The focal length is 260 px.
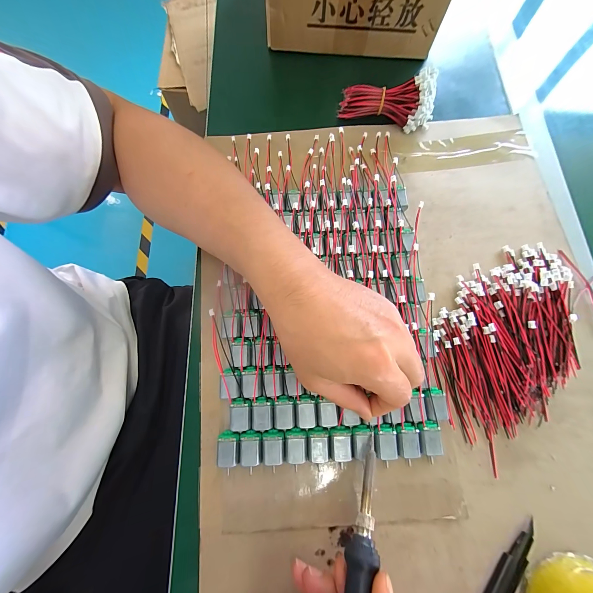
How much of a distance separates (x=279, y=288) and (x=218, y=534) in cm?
21.4

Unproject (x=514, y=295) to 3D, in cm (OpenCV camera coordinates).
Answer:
(21.5, -0.1, 25.9)

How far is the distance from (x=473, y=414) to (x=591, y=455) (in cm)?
10.8

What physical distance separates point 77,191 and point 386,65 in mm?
424

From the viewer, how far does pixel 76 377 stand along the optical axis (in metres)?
0.286

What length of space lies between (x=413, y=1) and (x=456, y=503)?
1.725 feet

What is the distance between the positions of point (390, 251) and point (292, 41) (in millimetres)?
320

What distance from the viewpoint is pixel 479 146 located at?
32.4 centimetres

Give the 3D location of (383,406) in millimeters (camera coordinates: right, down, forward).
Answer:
(68, 86, 205)

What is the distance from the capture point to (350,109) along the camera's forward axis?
32.5 centimetres

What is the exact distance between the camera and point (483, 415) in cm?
24.2

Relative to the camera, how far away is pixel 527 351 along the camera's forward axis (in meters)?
0.239

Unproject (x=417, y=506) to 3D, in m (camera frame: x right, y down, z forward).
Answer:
(0.104, 0.180, 0.224)

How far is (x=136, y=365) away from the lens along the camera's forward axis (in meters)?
0.372

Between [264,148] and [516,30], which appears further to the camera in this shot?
[516,30]

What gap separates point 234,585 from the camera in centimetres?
21.1

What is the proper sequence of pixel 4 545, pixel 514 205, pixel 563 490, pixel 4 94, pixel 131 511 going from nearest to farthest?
pixel 4 94, pixel 4 545, pixel 563 490, pixel 514 205, pixel 131 511

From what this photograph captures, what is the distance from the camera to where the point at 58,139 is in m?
0.196

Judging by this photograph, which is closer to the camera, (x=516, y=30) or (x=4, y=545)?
(x=4, y=545)

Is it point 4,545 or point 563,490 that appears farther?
point 563,490

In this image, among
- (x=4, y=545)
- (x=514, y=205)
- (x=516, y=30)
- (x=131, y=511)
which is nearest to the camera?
(x=4, y=545)

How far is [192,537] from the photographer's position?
0.218 metres

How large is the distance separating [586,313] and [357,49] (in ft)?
1.381
